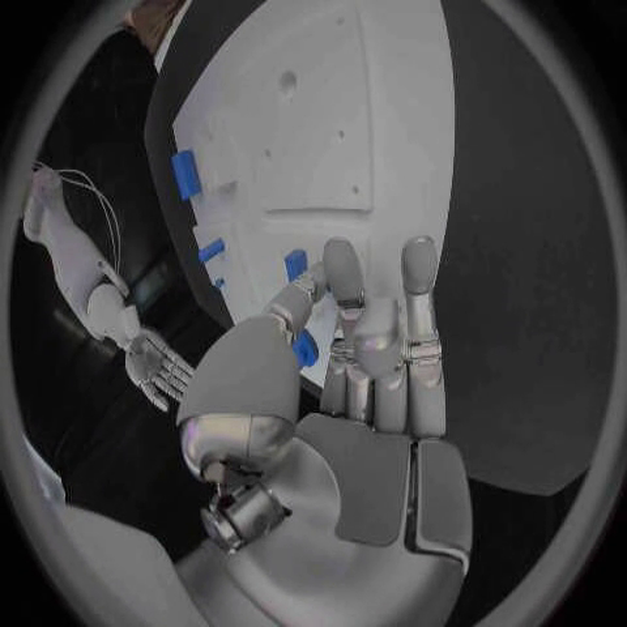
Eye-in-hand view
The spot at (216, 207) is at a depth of 8.3 inches.
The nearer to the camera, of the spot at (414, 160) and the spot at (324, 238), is the spot at (414, 160).
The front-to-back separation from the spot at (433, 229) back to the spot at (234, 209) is 3.7 inches.
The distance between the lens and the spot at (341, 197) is 4.6 inches.
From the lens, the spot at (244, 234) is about 8.0 inches away.
